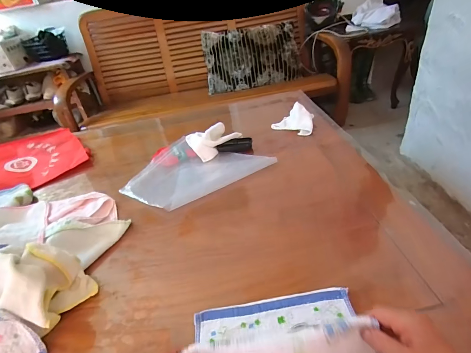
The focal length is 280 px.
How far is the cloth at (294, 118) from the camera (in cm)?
91.8
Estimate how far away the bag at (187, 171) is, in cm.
78.4
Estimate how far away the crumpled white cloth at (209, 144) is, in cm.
87.9
